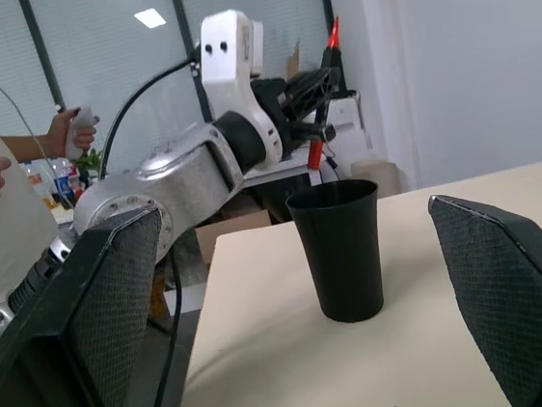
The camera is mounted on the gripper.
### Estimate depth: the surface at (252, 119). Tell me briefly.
Its depth is about 28.7 cm.

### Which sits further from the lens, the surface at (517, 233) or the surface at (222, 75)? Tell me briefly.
The surface at (222, 75) is the farther one.

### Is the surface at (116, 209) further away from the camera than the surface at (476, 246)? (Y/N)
Y

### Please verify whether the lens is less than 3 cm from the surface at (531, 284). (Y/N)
N

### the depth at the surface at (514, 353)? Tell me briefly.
About 7.3 cm from the camera.

